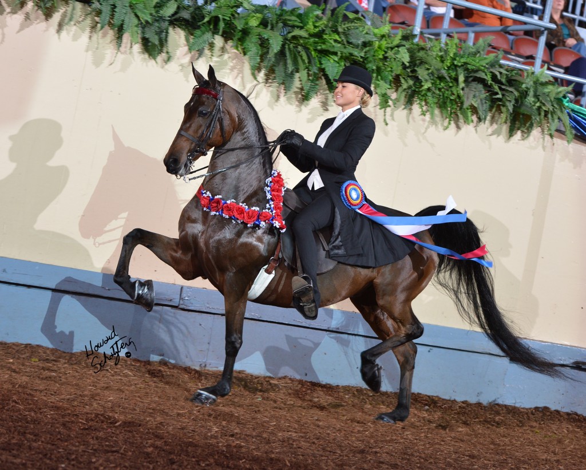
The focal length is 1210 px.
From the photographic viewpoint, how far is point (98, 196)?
11.9 metres

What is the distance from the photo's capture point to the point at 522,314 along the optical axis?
14477 millimetres

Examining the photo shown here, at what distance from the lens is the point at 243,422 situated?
8.68 m

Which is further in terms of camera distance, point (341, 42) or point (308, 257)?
point (341, 42)

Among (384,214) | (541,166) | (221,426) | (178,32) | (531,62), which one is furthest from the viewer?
(531,62)

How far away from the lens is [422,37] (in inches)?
562

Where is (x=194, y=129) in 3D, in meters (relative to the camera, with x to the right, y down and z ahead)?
(-0.69, -0.74, 8.48)

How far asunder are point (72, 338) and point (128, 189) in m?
1.58

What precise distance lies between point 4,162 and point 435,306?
5310 mm

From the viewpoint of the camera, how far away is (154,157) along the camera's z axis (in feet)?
39.9

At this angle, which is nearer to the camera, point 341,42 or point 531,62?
point 341,42

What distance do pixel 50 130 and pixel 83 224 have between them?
964 mm

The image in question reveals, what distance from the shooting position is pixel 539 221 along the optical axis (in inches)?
572

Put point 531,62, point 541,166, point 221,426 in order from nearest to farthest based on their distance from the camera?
1. point 221,426
2. point 541,166
3. point 531,62

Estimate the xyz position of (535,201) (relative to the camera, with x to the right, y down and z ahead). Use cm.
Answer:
(291, -40, 1455)

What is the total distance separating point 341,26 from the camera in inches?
498

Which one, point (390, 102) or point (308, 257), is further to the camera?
point (390, 102)

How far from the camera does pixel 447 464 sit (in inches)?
323

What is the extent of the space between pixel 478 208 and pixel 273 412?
5.12 metres

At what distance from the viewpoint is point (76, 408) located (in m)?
7.76

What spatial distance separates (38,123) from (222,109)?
11.2 feet

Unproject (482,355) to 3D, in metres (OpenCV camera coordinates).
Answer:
(2.18, 1.39, 13.98)

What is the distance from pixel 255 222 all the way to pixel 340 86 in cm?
141
